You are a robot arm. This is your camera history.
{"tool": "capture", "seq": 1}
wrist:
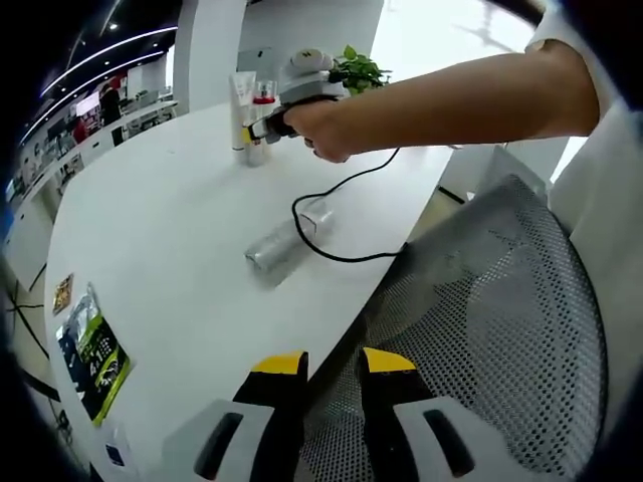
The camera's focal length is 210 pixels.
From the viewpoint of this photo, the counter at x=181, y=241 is 220 millimeters away.
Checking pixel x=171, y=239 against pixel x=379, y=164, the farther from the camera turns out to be pixel x=379, y=164.
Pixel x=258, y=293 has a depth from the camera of 198 millimeters.
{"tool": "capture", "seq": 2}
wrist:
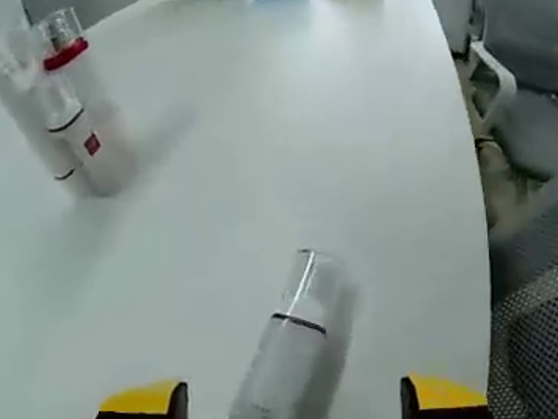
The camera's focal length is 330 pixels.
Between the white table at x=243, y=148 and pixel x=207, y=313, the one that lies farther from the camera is the white table at x=243, y=148.
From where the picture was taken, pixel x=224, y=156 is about 280 millimeters away.
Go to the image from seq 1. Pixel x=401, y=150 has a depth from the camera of 583 millimeters.
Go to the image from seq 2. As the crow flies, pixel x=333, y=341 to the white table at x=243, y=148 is 181 millimeters.
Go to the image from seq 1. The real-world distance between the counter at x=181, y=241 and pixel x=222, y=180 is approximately 151 millimeters.
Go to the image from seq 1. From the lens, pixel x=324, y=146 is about 212 millimeters away.
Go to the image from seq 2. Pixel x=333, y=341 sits 165 millimeters from the camera.
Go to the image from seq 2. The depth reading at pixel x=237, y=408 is 126 millimeters.
